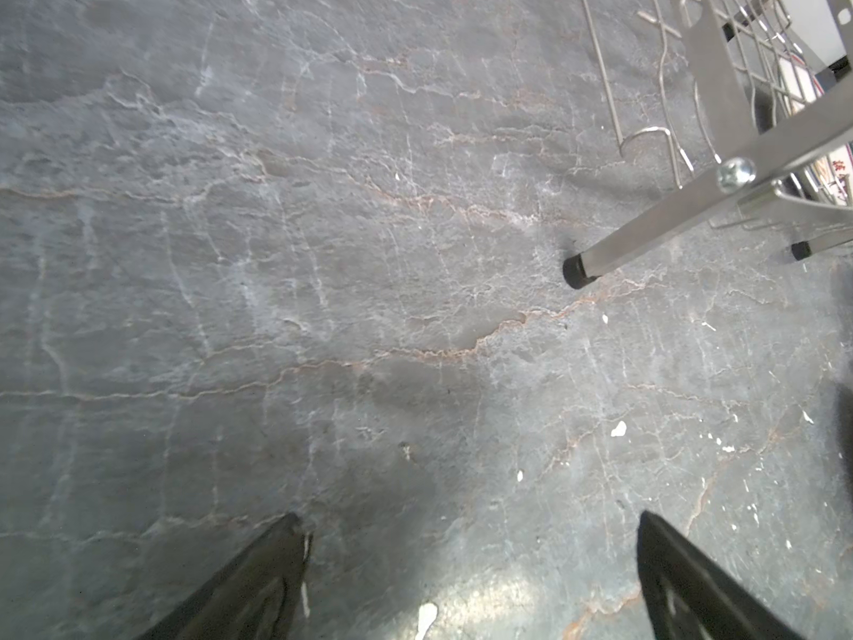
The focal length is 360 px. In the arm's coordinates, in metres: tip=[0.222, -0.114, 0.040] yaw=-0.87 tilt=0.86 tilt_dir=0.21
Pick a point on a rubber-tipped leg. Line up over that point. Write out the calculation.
Rubber-tipped leg: at (576, 273)
Where the gripper would land: (418, 506)
Error right in the picture ≈ 0.082 m
Error up in the picture ≈ 0.097 m
Picture right, in the arm's axes = (cos(yaw), sin(yaw)) = (cos(-0.87), sin(-0.87)) = (0.645, -0.764)
Picture up, in the arm's axes = (-sin(yaw), cos(yaw)) = (0.764, 0.645)
Move = error right × picture right + error up × picture up = 0.082 × (0.645, -0.764) + 0.097 × (0.764, 0.645) = (0.127, 0.000) m
New position = tip + move = (0.222, -0.114) + (0.127, 0.000) = (0.349, -0.114) m
Distance to move = √(0.127² + 0.000²) = 0.127 m
Lined up already (within 0.02 m)? 0.127 ≥ 0.02, so no
